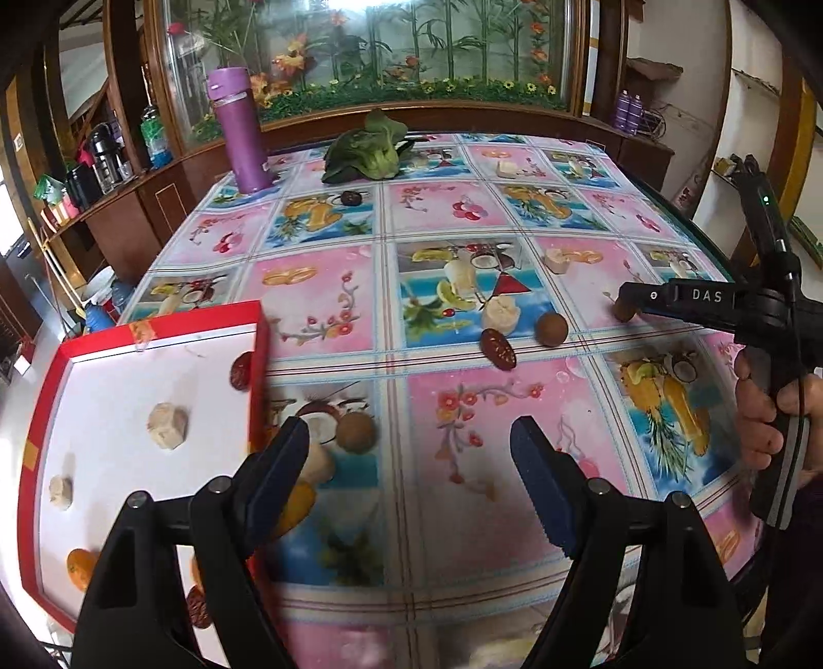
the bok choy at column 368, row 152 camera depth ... 36.9 centimetres.
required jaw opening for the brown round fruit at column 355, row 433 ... 2.3 centimetres.
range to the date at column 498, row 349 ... 19.8 centimetres.
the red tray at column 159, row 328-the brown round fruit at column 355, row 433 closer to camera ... The brown round fruit.
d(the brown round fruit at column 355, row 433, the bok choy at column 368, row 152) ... 36.6 centimetres.
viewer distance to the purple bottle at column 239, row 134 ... 35.4 centimetres.
